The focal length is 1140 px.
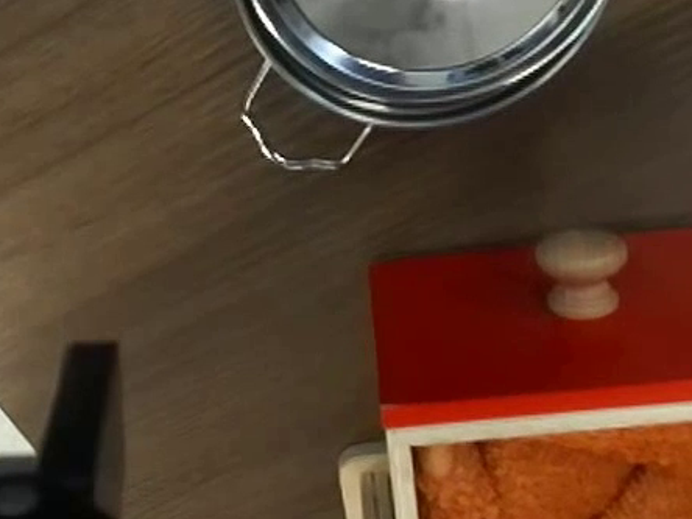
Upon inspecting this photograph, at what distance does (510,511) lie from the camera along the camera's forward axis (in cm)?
32.3

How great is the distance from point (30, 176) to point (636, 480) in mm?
206

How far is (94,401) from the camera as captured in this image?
0.434 ft

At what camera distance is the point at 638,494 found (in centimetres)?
32.1

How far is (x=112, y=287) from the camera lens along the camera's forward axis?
0.38m

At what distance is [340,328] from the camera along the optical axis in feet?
1.26

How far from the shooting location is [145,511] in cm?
42.4

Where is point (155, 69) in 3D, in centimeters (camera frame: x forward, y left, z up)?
(34.6, 5.9, 5.8)

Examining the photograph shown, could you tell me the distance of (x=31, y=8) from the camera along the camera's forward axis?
0.34 m

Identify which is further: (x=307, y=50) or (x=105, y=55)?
(x=105, y=55)

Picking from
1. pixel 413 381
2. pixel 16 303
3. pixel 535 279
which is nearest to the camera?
pixel 413 381

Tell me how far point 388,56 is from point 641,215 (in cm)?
10.2

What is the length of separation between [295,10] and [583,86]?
0.09 meters

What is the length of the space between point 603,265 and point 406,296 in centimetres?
5.9

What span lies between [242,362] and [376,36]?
0.13 m

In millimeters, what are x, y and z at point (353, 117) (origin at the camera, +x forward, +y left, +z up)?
(321, -2, 40)

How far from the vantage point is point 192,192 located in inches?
14.33

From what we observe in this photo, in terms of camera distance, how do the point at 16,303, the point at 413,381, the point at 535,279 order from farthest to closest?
the point at 16,303, the point at 535,279, the point at 413,381

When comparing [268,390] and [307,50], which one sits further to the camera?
[268,390]

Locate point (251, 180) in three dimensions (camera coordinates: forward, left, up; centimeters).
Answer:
(36.2, 3.0, 2.5)

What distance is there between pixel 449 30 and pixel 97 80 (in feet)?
0.36

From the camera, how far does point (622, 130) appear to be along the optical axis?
0.35 m
